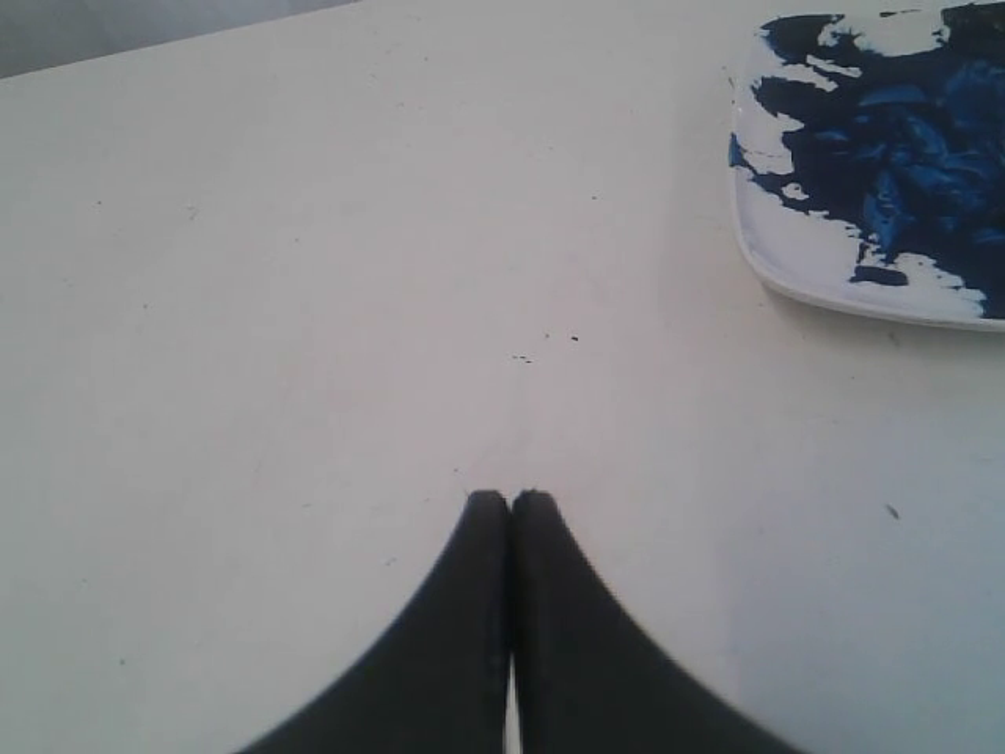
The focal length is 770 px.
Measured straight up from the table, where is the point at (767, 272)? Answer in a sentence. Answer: Its height is 2.6 cm.
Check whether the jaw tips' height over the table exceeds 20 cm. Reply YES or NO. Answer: NO
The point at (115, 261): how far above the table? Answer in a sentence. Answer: Its height is 0.0 cm.
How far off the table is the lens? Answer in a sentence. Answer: The camera is at 22.4 cm.
